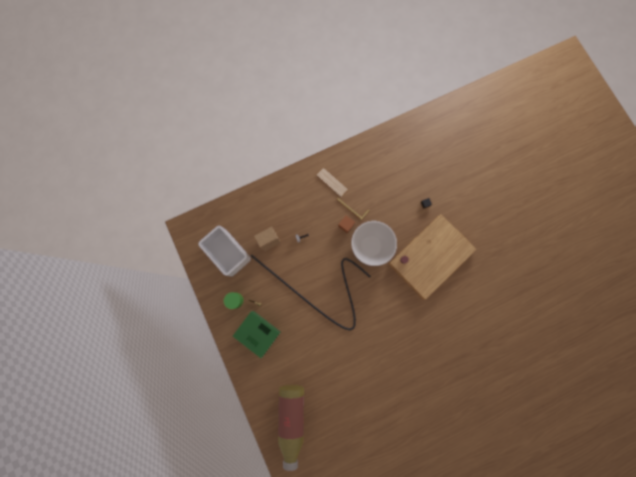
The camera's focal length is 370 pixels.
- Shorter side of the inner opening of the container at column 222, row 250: 57mm
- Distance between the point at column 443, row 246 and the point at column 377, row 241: 153mm
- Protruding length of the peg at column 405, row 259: 13mm
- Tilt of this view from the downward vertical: 9 degrees
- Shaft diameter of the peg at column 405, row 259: 17mm
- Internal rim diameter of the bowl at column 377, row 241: 98mm
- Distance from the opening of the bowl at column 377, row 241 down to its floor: 49mm
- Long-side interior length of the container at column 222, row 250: 92mm
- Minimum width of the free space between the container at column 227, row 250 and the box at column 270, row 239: 37mm
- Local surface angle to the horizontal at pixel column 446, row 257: 0 degrees
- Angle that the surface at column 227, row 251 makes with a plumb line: 90 degrees
